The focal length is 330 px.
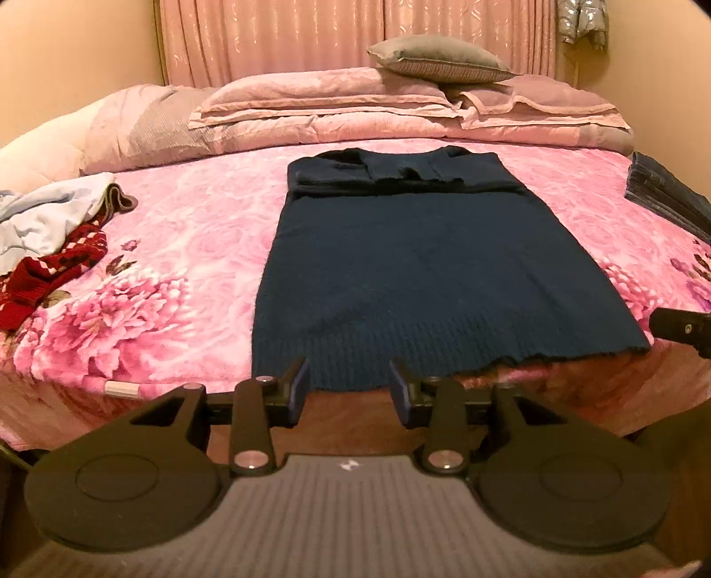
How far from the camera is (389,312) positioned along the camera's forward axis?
33.3 cm

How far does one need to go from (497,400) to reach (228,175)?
0.760 m

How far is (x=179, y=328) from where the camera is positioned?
34.3cm

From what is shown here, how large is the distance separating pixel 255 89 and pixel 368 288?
74.5 centimetres

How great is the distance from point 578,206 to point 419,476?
2.331 feet

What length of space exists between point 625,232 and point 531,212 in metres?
0.246

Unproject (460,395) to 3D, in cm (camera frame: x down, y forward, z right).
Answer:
(3.1, 8.9, 3.2)

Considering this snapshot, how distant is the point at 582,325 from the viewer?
0.295 meters

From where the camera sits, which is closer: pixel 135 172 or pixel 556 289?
pixel 556 289

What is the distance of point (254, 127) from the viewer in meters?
0.795

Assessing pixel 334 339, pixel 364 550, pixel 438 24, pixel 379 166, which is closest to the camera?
pixel 364 550

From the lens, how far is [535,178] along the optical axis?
2.127 feet

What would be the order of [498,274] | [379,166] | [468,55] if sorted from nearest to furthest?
[498,274]
[379,166]
[468,55]

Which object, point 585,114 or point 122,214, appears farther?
point 585,114

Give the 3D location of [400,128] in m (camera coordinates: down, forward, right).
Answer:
(-0.424, 0.807, 0.137)

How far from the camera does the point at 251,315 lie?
0.353m

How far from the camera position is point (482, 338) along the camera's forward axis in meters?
0.297

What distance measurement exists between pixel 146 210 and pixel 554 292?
756mm

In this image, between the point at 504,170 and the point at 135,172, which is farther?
the point at 135,172

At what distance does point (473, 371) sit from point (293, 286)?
21.3 cm

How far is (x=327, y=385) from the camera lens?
10.78 inches

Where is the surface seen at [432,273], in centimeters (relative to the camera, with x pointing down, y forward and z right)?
(-1.6, 37.9, 9.7)

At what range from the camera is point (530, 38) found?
146.6 cm
